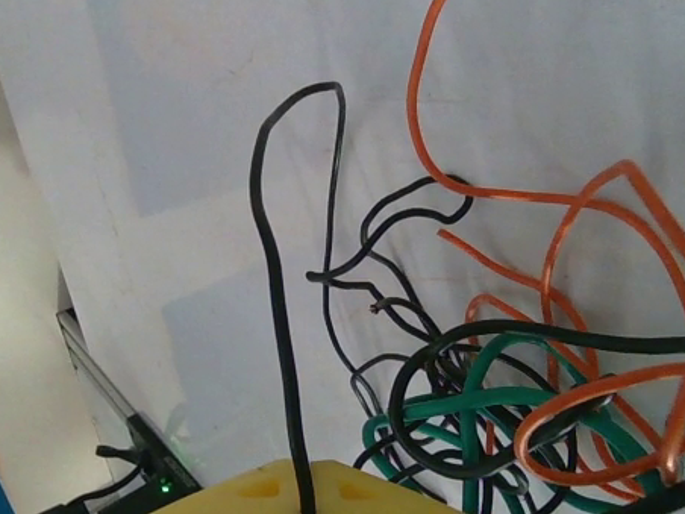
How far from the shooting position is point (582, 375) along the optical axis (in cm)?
12.6

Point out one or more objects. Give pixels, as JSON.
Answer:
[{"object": "knot", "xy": [552, 410]}, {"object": "black cable", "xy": [276, 291]}]

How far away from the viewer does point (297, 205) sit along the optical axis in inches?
7.67

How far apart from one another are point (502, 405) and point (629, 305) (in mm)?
36

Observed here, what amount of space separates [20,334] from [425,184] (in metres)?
0.639

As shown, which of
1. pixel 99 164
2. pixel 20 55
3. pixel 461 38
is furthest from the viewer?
pixel 20 55

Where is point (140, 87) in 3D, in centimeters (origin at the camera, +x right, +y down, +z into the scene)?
(-9.0, -7.5, 26.1)

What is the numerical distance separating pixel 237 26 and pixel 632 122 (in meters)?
0.126

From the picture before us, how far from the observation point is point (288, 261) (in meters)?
0.213

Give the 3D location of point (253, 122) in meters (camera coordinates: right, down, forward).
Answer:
(-0.030, -0.045, 0.198)

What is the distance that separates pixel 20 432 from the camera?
0.679 metres

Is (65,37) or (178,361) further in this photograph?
(178,361)

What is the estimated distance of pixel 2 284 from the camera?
61.9 cm

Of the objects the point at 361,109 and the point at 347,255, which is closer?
the point at 361,109

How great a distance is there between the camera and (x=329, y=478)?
82mm

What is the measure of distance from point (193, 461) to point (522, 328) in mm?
356

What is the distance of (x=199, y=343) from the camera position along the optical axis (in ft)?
1.044

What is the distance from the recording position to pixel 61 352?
0.686 metres
